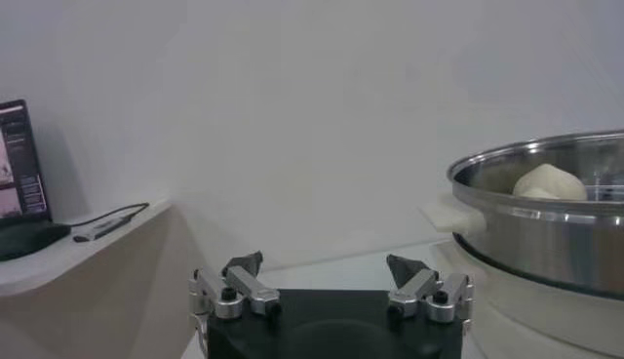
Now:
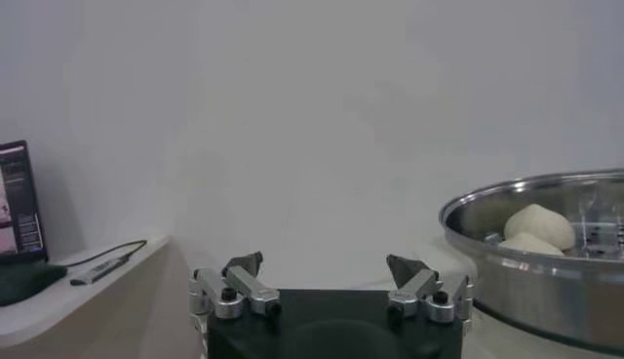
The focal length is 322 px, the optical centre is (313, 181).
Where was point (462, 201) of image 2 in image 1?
[472, 161]
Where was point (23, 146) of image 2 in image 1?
[22, 106]
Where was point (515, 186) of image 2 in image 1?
[527, 147]
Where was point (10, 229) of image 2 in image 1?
[13, 190]
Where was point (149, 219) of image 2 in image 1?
[151, 182]
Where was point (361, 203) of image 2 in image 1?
[366, 169]
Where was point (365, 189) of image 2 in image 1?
[370, 155]
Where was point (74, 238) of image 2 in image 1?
[77, 201]
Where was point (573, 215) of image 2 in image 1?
[587, 178]
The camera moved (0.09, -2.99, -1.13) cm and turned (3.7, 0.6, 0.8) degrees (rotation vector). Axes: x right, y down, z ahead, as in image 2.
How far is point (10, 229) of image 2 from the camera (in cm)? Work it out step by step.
In image 1: (13, 190)
Lens distortion: small
Corrected for the turn = (13, 190) rotated by (-3.7, -0.6, -0.8) degrees = (6, 215)
Parallax in y = 215 − 229 = -14 px
Pixels from centre = 215 − 181 = 34 px
Depth = (focal length × move down − pixels from centre × move ahead) ÷ parallax = (322 × (-2.99) − 34 × (-1.13)) ÷ (-14) = (-962.78 − (-38.42)) ÷ (-14) = -924.36 ÷ (-14) = 66.0 cm
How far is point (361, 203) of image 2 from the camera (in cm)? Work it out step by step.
In image 1: (366, 169)
Lens distortion: small
Corrected for the turn = (366, 169) rotated by (-3.7, -0.6, -0.8) degrees = (362, 189)
Parallax in y = 189 − 203 = -14 px
Pixels from centre = 189 − 181 = 8 px
Depth = (focal length × move down − pixels from centre × move ahead) ÷ parallax = (322 × (-2.99) − 8 × (-1.13)) ÷ (-14) = (-962.78 − (-9.04)) ÷ (-14) = -953.74 ÷ (-14) = 68.1 cm
